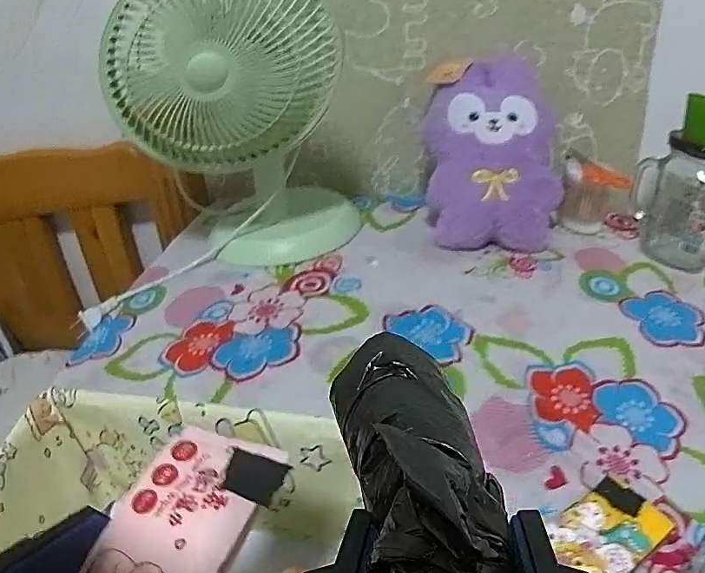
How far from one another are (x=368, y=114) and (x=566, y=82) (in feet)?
0.778

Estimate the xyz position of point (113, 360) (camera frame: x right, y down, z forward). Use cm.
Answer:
(-21.3, 5.6, 43.7)

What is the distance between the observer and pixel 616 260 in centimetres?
51.2

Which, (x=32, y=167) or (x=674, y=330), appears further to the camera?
(x=32, y=167)

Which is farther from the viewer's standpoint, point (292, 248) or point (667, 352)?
point (292, 248)

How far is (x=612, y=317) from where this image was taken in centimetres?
42.7

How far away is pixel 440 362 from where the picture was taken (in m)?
0.392

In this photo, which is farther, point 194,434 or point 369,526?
point 194,434

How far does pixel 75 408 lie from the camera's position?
0.254 meters

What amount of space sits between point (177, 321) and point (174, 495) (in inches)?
14.06

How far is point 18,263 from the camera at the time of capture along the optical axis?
81.4 cm

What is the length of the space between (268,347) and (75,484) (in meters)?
0.201

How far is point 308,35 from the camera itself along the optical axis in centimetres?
40.8

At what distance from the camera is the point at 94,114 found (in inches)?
26.82

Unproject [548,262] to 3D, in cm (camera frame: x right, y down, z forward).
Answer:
(19.3, -2.8, 51.1)

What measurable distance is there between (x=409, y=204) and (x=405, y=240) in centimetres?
10.0

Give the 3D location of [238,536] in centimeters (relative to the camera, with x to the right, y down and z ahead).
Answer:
(-3.3, 6.5, 13.0)

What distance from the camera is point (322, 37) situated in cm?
41.3

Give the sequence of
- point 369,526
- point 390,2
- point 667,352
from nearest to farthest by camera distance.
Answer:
1. point 369,526
2. point 667,352
3. point 390,2

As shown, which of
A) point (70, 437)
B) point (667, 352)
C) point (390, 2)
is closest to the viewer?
point (70, 437)

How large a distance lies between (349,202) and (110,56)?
317 mm

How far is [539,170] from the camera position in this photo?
20.24 inches

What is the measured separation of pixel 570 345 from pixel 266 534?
0.906 ft
